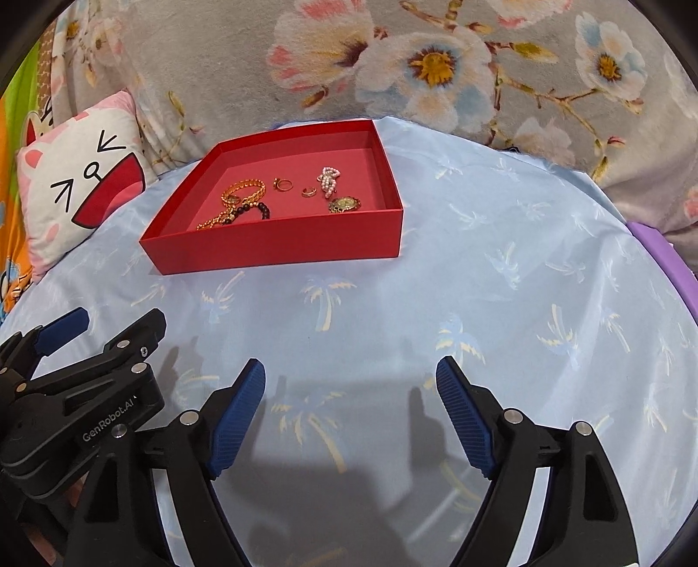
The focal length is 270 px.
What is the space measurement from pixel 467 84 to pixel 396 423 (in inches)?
17.39

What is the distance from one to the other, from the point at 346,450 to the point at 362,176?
0.297m

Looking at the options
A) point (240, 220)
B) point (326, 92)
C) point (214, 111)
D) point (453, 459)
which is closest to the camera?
point (453, 459)

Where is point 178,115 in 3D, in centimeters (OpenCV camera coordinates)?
(-35.3, -36.4, 37.7)

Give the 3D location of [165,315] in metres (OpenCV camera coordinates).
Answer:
(-0.158, 0.019, 0.190)

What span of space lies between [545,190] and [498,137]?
15.4 centimetres

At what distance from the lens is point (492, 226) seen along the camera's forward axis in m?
0.244

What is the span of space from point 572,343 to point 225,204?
0.382 m

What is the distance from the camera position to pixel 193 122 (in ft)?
1.288

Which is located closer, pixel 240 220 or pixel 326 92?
pixel 240 220

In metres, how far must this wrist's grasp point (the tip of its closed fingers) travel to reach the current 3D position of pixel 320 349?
0.042

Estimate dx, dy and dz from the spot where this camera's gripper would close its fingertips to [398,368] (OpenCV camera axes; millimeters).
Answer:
(27, 8, 24)

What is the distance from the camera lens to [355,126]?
0.340 metres

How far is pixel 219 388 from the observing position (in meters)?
0.146

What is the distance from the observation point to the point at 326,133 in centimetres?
34.7

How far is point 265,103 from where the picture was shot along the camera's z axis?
374 millimetres

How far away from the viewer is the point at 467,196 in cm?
27.8

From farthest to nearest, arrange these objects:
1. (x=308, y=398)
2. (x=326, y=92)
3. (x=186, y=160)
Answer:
(x=186, y=160) > (x=326, y=92) > (x=308, y=398)

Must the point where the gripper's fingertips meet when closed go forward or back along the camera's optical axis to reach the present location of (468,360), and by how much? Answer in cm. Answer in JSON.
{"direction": "forward", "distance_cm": 2.3}

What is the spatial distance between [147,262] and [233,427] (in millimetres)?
278

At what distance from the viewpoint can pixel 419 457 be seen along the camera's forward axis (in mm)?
114

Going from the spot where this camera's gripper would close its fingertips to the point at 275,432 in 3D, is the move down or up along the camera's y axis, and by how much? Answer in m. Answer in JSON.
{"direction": "down", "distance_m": 0.038}

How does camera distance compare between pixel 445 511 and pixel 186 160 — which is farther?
pixel 186 160

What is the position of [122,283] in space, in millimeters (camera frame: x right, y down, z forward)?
(-260, -11, 226)

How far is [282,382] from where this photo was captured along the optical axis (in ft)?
0.491

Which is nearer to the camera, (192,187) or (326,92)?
(192,187)

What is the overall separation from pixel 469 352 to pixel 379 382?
0.199 feet
